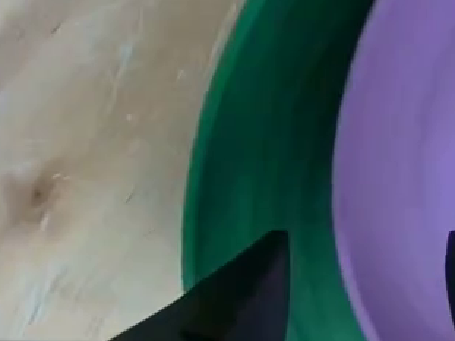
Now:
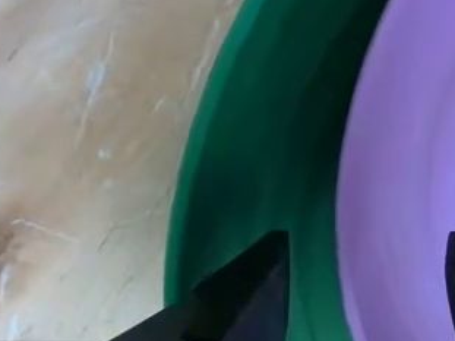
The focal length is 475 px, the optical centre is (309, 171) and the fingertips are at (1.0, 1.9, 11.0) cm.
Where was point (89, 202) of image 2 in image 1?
[119, 160]
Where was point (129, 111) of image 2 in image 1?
[154, 81]
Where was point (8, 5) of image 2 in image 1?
out of view
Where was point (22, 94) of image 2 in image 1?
[64, 63]
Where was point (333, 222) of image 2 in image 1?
[329, 199]
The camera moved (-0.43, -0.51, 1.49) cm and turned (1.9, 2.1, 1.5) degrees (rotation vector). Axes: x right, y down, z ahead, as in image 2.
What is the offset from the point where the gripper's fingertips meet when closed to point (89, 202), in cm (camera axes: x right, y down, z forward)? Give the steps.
Same point in image 1: (119, 160)
Lens distortion: small
Without the rotation = (119, 160) rotated by (-1.9, -2.1, -1.5) degrees = (98, 181)
Disparity in y = 181 - 202 = -21 px
Pixels from centre = 181 - 171 = 10 px
Depth = (focal length · move down - pixels from centre · move ahead) / disparity = (475 · (-0.51) - 10 · 1.49) / (-21) = (-242.25 - 14.9) / (-21) = -257.15 / (-21) = 12.2 cm
Right of the camera = (x - centre x) · depth / focal length = (89 - 309) · 12.2 / 475 = -5.7 cm
Down from the camera = (y - centre y) · depth / focal length = (202 - 171) · 12.2 / 475 = 0.8 cm
From the fingertips = (right, down, depth) - fingertips = (-5.7, 0.8, 12.2) - (1.0, 1.9, 11.0) = (-6.7, -1.1, 1.2) cm
If I closed now, would that point be between the fingertips? no
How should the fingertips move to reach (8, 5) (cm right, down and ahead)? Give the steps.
Same point in image 1: out of view, so can't triangulate
Estimated depth ≈ 10.3 cm
Right of the camera = (x - centre x) · depth / focal length = (8 - 309) · 10.3 / 475 = -6.5 cm
Down from the camera = (y - centre y) · depth / focal length = (5 - 171) · 10.3 / 475 = -3.6 cm
From the fingertips = (right, down, depth) - fingertips = (-6.5, -3.6, 10.3) - (1.0, 1.9, 11.0) = (-7.5, -5.5, -0.7) cm
If I closed now, would that point be between the fingertips? no
